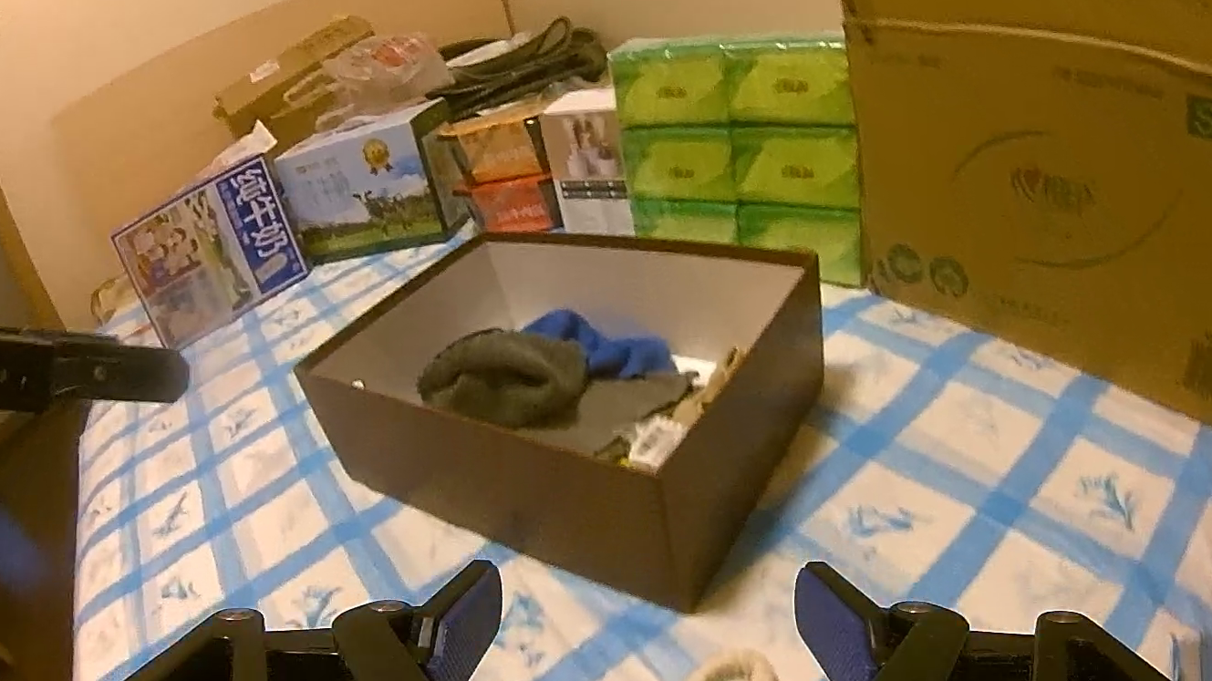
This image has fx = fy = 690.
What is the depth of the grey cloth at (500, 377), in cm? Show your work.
Physical span ≈ 12.0 cm
Opposite edges: (428, 364), (582, 392)
Apparent span = √((582 − 428)² + (392 − 364)²) = 157 px
Depth = focal length × physical span ÷ apparent span = 690 × 12.0 ÷ 157 = 52.7 cm
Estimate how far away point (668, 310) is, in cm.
57.7
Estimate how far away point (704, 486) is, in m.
0.369
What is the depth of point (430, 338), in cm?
60.7
